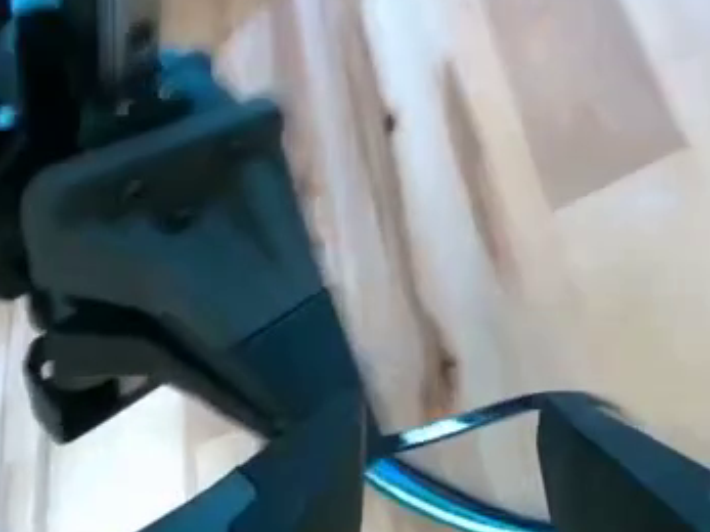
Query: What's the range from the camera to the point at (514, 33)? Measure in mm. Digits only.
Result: 245
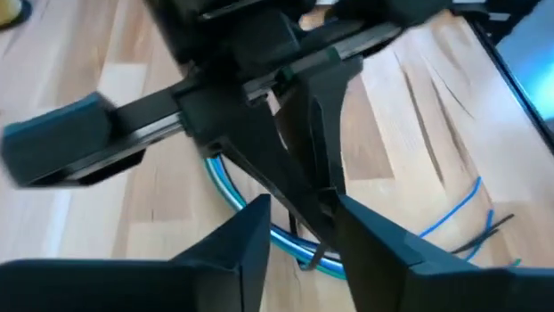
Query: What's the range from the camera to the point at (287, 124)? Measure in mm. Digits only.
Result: 142
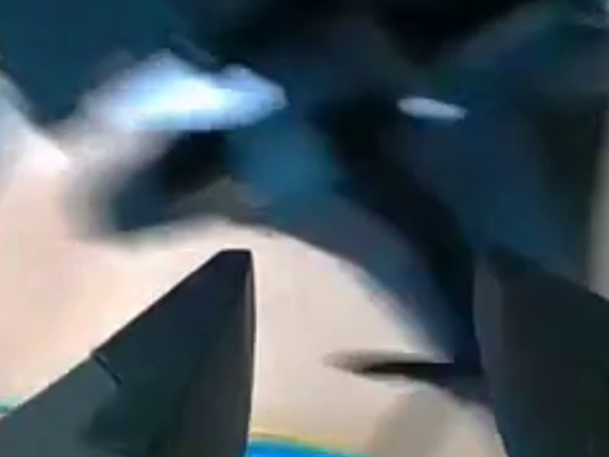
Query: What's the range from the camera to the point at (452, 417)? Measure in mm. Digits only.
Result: 257
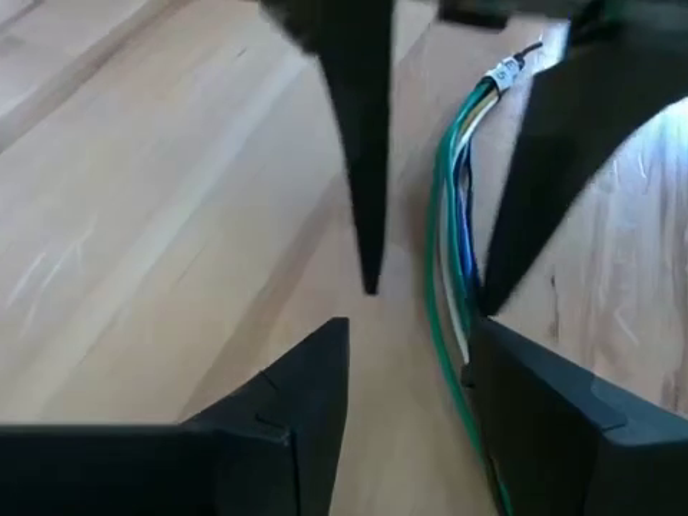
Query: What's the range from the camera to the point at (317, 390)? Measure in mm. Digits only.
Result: 70
